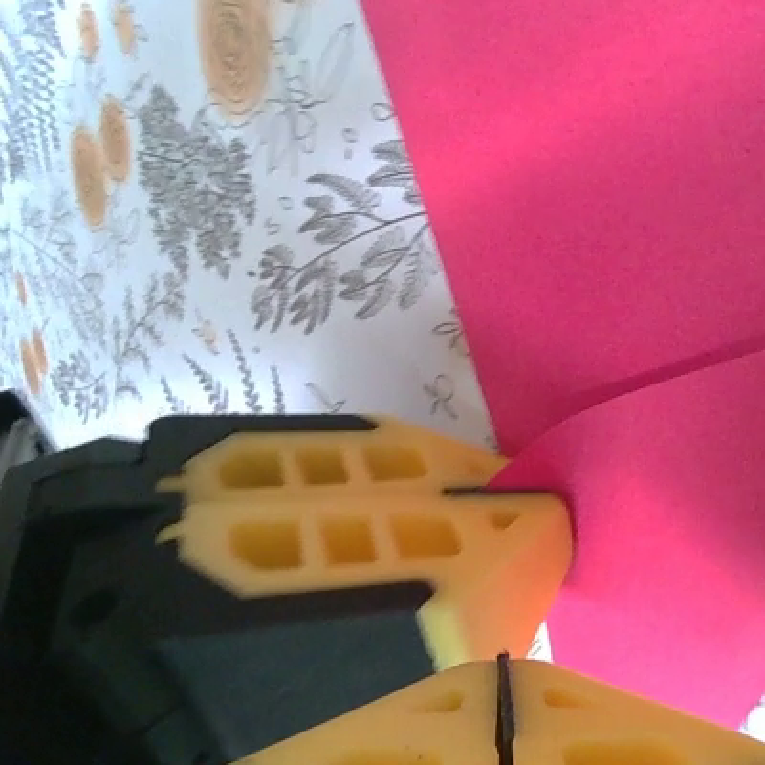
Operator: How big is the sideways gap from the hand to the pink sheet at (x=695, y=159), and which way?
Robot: Around 1.1in right.
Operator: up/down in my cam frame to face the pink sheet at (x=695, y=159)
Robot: I'd say up.
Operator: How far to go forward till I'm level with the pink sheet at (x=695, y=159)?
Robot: 1.6in forward.
